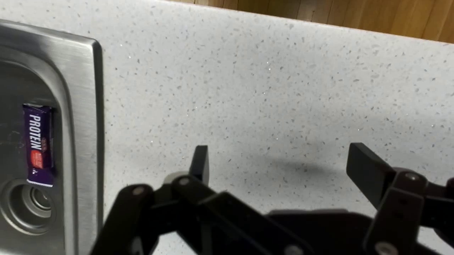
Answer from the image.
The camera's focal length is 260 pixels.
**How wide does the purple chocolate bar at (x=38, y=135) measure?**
0.028 metres

